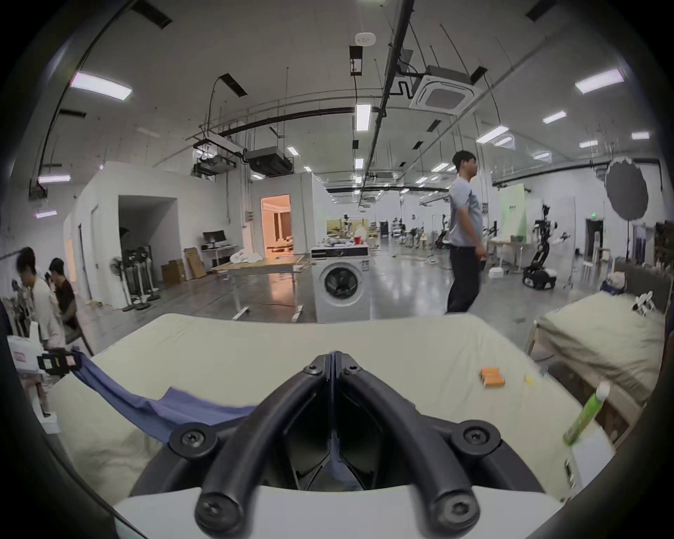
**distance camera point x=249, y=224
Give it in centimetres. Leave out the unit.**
670.9

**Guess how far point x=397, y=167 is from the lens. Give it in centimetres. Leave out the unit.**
824.1

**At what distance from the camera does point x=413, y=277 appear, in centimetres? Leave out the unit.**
399.9

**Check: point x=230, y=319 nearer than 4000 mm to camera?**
yes

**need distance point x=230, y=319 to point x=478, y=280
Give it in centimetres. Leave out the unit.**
279.5

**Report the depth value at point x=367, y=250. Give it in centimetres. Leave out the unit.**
198.9

